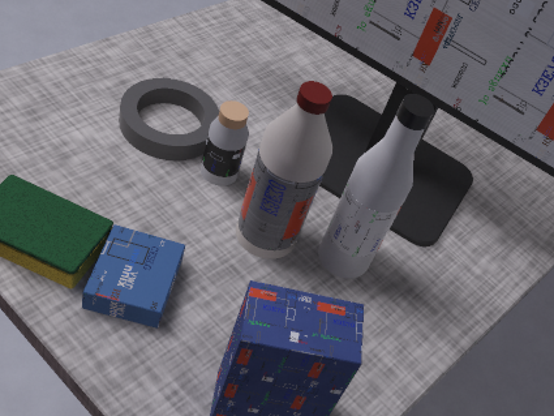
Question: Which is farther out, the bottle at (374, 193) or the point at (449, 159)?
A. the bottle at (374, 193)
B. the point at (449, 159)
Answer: B. the point at (449, 159)

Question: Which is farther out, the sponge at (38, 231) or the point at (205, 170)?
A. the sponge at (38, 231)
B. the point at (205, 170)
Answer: B. the point at (205, 170)

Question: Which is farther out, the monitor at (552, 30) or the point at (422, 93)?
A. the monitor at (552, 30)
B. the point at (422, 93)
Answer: B. the point at (422, 93)

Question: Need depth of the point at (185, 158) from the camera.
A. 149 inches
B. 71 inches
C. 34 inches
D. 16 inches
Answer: C. 34 inches

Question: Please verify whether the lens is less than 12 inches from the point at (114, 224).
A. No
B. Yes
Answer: A. No

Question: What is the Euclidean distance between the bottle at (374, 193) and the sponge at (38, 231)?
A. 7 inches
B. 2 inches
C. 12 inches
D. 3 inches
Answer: C. 12 inches

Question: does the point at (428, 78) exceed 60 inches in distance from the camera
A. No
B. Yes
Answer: A. No

